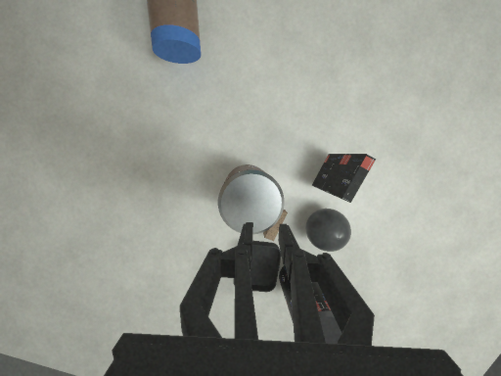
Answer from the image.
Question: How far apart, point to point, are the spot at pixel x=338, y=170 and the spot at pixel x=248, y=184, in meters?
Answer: about 0.138 meters

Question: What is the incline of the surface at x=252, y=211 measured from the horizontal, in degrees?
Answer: about 0 deg

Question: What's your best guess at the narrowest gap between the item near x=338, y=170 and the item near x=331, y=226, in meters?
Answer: about 0.026 meters

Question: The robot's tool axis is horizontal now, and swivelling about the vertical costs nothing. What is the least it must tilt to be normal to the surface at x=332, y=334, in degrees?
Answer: about 90 deg

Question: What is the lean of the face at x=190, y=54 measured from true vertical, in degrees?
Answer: about 0 deg

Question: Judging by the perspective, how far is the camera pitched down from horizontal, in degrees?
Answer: about 79 deg

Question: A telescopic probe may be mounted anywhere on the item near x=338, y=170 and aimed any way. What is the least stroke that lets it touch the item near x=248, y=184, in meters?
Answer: about 0.071 meters

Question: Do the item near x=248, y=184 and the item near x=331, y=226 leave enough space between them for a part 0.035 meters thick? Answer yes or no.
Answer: yes

